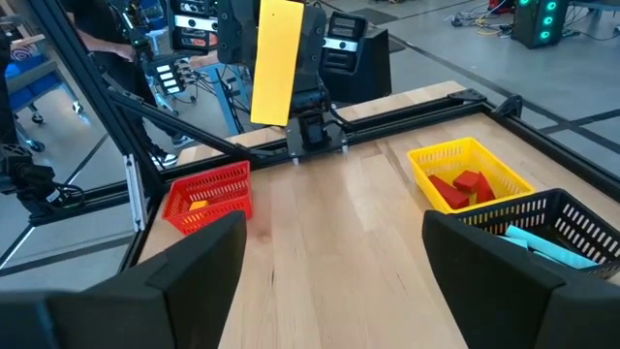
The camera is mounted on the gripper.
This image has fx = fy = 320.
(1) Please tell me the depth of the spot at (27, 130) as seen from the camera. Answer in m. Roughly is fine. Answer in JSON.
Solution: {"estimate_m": 3.81}
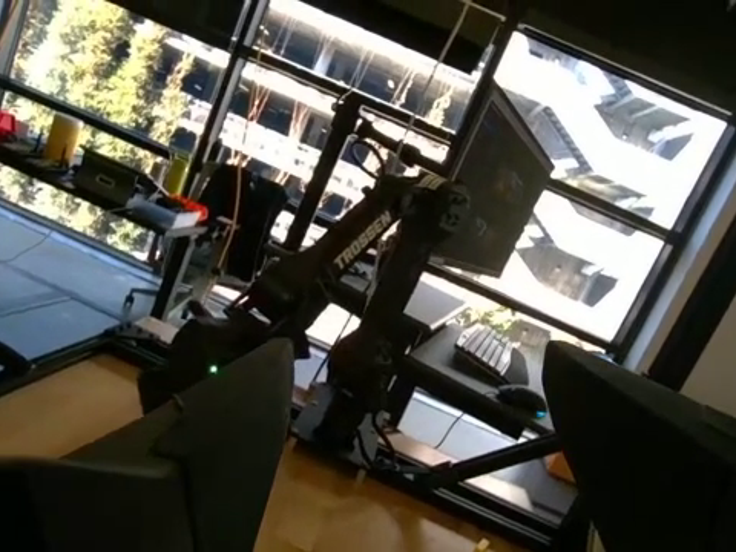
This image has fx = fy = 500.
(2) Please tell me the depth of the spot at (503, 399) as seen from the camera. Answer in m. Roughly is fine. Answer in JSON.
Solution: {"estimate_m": 1.11}
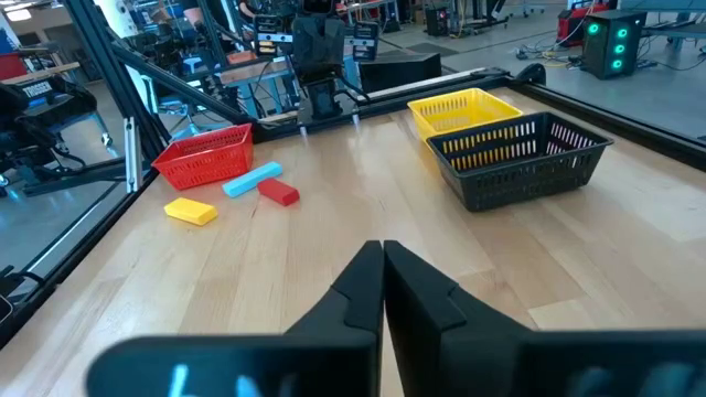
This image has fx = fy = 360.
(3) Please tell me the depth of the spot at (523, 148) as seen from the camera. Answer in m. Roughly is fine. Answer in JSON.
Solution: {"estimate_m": 0.43}
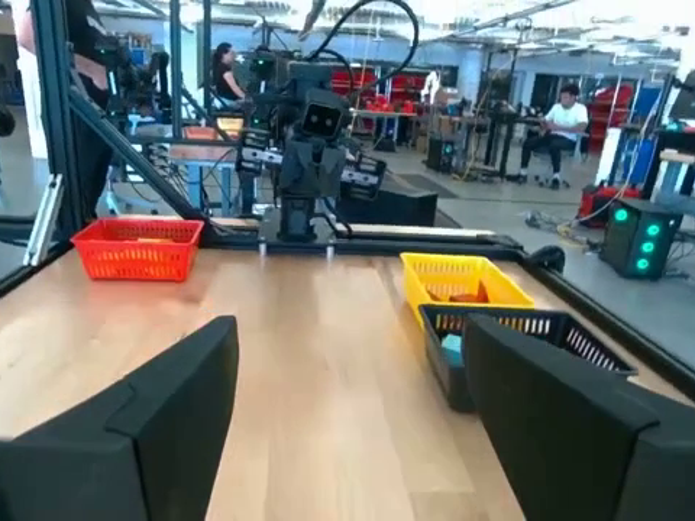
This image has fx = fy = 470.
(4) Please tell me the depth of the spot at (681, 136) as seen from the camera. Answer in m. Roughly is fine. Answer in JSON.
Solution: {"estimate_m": 3.70}
